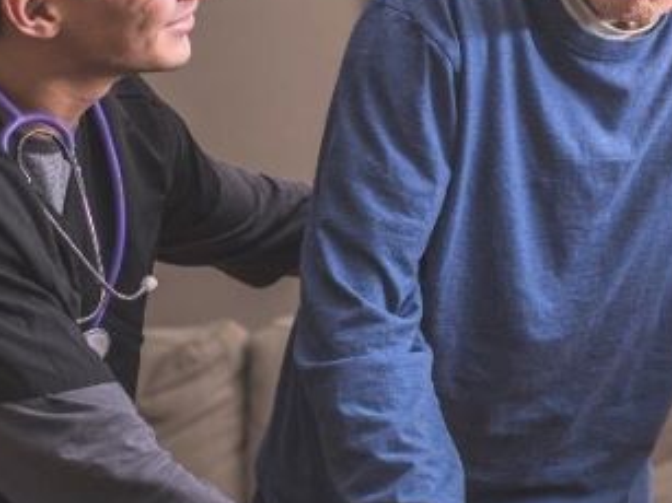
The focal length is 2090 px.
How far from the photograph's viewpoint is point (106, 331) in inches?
76.7

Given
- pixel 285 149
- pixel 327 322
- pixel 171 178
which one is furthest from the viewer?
pixel 285 149

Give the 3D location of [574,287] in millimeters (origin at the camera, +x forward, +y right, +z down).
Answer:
(1790, 205, 31)

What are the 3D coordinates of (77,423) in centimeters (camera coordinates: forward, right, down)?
(170, -21, 14)

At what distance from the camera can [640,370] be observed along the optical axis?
187cm

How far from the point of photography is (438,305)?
69.3 inches

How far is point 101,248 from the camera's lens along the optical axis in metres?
1.95

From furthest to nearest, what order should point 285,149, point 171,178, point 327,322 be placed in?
point 285,149
point 171,178
point 327,322

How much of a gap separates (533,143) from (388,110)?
0.48 ft

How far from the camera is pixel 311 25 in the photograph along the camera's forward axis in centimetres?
443

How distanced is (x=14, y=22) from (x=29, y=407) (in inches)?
13.2

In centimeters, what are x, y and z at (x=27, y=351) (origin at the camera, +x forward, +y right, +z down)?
(169, -25, 8)

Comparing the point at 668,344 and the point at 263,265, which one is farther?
the point at 263,265

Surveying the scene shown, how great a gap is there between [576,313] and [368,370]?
239 mm

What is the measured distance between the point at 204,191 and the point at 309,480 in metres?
0.38

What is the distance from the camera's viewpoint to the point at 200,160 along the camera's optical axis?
7.02 feet

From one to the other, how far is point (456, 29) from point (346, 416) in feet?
1.10

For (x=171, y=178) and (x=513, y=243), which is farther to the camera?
(x=171, y=178)

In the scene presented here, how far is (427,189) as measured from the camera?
1.69m

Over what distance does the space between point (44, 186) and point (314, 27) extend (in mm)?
2610

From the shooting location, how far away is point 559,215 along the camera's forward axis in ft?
5.82

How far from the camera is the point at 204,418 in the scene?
13.7ft
